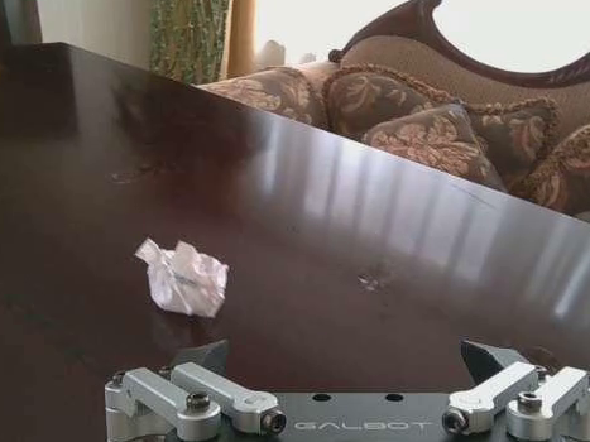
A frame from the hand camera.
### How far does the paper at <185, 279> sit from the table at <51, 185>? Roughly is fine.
18 cm

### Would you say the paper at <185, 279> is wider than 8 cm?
no

